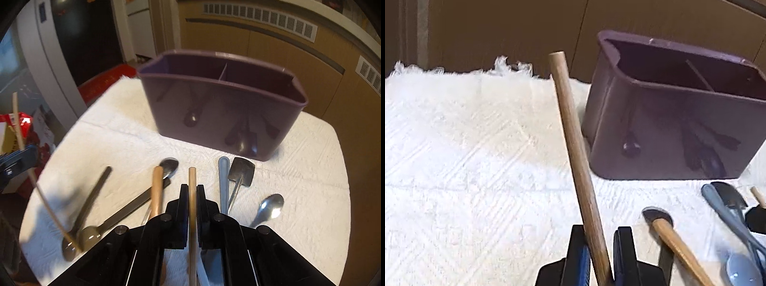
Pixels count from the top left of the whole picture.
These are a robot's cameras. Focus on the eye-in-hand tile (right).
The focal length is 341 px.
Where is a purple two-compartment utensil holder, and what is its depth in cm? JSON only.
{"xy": [678, 115], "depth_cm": 27.3}
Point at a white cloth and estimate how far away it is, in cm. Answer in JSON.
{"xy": [452, 171], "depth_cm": 26.7}
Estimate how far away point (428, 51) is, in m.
1.001
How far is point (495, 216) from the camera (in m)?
0.247
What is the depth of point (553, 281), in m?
0.088
